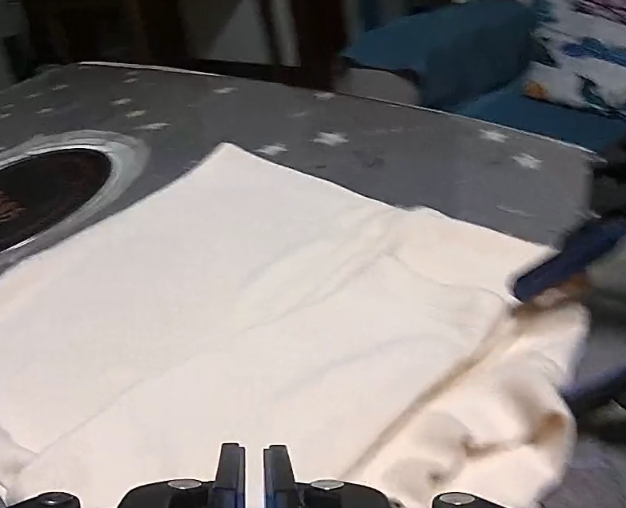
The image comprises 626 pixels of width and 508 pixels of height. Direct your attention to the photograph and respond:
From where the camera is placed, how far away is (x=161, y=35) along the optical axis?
318.4 centimetres

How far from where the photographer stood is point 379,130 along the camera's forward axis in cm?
52.0

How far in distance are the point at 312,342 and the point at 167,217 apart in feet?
0.639

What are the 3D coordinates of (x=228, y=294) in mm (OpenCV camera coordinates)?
(-46, 22, 322)

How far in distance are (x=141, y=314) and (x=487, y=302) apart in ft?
0.602

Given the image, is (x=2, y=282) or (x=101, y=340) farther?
(x=2, y=282)

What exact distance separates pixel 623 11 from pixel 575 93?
31.9 centimetres

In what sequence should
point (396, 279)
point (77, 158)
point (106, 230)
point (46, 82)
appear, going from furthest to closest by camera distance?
point (46, 82)
point (77, 158)
point (106, 230)
point (396, 279)

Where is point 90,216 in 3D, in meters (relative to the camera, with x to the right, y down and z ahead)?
(-0.176, -0.032, 0.452)

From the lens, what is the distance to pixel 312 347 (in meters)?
0.251

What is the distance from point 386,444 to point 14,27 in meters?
4.960

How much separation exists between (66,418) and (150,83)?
632 mm

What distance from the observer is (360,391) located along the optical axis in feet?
0.761

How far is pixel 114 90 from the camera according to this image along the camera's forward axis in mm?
801

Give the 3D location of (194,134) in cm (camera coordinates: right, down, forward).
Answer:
(-11.5, -11.9, 57.4)

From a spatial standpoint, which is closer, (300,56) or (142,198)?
(142,198)

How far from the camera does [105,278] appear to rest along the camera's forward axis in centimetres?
35.3

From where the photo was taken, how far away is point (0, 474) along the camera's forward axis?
21.8 cm

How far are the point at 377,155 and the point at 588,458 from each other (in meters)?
0.312

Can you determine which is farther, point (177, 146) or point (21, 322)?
point (177, 146)

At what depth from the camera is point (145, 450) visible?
0.212 metres

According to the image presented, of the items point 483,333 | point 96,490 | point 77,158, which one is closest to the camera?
point 96,490

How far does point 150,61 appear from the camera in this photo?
2263 millimetres
